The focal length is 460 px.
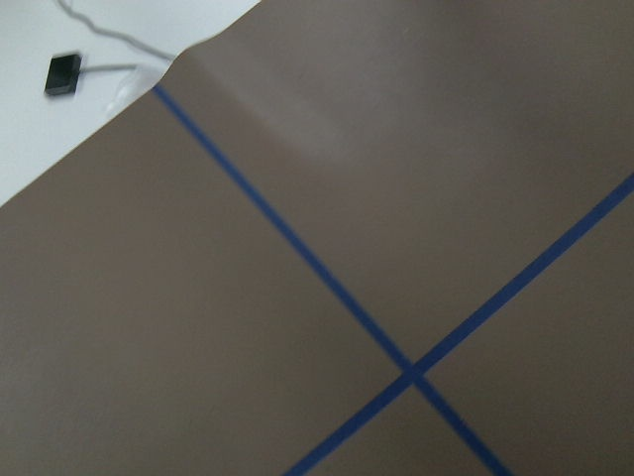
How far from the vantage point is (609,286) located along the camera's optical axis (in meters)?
0.344

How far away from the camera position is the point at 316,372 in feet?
1.205

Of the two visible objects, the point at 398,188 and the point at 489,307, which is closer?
the point at 489,307

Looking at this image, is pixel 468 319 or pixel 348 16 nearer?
pixel 468 319

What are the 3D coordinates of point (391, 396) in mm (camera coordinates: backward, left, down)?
(-351, -57, 119)

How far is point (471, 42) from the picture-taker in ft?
1.434

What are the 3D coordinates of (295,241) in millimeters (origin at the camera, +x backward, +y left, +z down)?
(-407, 19, 1)

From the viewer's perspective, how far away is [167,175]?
0.458 m

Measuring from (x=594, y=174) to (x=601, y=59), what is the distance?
0.114m

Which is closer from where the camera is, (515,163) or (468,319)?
(468,319)

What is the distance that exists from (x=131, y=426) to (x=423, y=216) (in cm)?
30.2

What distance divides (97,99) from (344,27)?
1.267 feet

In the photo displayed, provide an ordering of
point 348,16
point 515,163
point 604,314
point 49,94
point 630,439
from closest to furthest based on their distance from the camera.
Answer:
point 630,439
point 604,314
point 515,163
point 348,16
point 49,94

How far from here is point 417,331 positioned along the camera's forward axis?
1.187 ft

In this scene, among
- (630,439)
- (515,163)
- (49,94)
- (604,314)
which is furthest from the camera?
(49,94)

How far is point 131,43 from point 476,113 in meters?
0.532

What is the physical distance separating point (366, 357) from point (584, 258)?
185 millimetres

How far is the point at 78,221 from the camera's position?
0.462 metres

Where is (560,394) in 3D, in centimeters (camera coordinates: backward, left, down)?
(-32.8, -17.4, 11.0)

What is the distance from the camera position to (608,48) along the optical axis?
1.335ft

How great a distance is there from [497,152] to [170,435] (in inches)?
14.25

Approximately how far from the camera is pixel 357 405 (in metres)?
0.354

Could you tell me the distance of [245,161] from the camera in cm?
44.4
